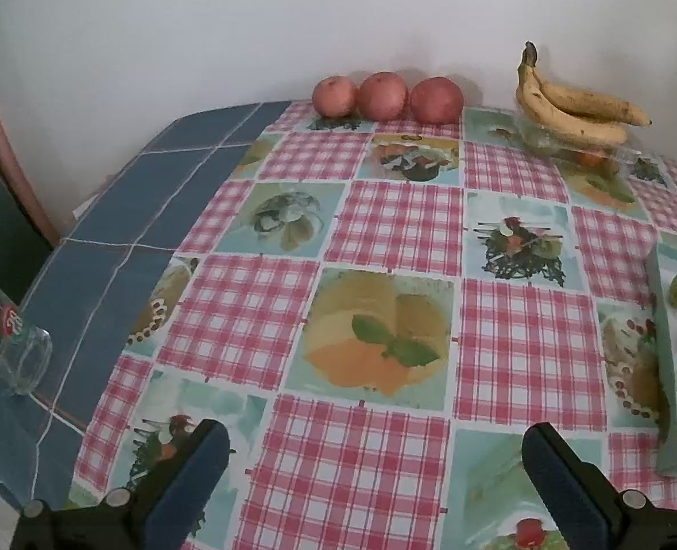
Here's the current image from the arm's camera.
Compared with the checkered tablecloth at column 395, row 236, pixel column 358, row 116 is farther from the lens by 7 inches.
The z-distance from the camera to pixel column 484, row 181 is 14 inches.
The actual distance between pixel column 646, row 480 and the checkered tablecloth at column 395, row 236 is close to 12 inches.
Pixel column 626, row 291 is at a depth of 10 inches.
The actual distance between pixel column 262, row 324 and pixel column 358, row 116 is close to 15 inches.
